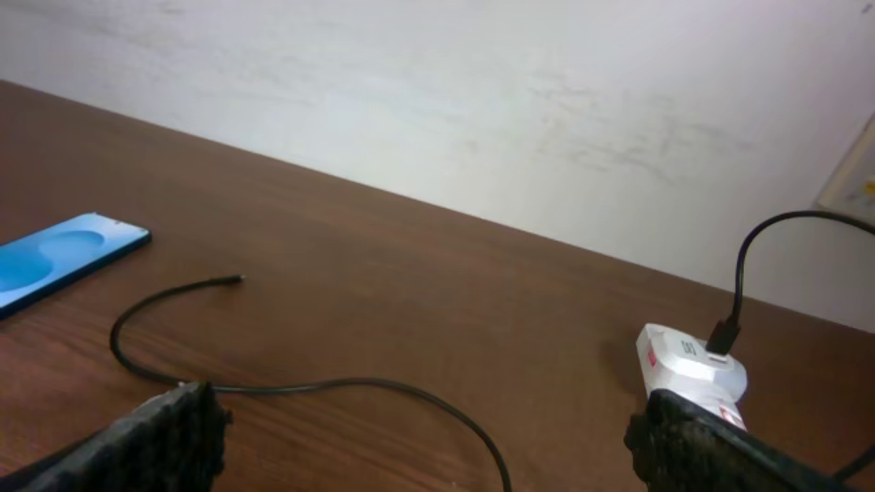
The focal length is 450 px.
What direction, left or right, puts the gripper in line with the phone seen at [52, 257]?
left
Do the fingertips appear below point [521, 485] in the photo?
no
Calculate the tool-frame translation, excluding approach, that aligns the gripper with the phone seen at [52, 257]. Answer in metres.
left: 0.317 m, down: 0.090 m
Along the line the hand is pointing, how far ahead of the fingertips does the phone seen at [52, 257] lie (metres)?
approximately 0.252 m
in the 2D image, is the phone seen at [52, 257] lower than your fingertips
no
